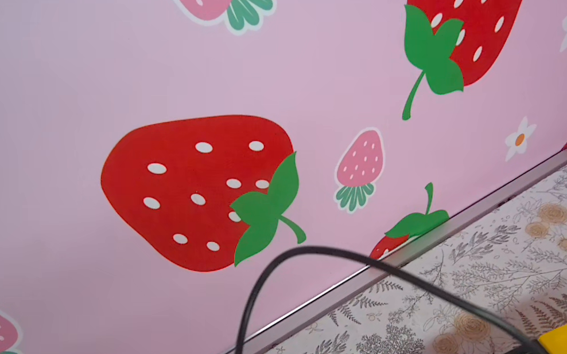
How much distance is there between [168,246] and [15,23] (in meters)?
0.20

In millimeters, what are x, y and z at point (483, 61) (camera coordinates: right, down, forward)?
(235, -125, 449)

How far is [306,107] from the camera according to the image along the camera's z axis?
0.38m

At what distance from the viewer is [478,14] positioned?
1.372ft

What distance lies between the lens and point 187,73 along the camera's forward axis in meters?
0.33

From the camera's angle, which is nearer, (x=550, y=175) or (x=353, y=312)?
(x=353, y=312)

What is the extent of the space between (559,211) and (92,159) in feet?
1.81

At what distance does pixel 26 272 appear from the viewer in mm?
345

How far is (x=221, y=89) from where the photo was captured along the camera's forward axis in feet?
1.13

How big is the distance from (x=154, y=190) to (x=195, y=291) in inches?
4.99

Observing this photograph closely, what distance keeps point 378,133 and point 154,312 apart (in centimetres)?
30.4

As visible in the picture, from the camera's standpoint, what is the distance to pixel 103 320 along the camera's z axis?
39.2cm

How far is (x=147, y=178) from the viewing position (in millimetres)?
352

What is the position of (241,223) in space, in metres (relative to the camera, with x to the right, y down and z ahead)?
(-0.043, 0.048, 0.411)

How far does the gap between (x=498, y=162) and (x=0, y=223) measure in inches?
22.97

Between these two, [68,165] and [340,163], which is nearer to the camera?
[68,165]

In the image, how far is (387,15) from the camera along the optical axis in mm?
377

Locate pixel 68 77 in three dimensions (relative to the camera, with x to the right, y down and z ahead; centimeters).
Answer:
(-15.0, -6.3, 30.1)

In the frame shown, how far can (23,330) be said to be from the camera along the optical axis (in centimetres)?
36.5

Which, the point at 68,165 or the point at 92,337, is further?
the point at 92,337

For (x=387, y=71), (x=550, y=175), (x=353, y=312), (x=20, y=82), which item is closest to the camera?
(x=20, y=82)

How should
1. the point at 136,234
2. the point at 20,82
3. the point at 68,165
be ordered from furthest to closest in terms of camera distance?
1. the point at 136,234
2. the point at 68,165
3. the point at 20,82

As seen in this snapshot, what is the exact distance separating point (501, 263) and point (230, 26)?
398 millimetres
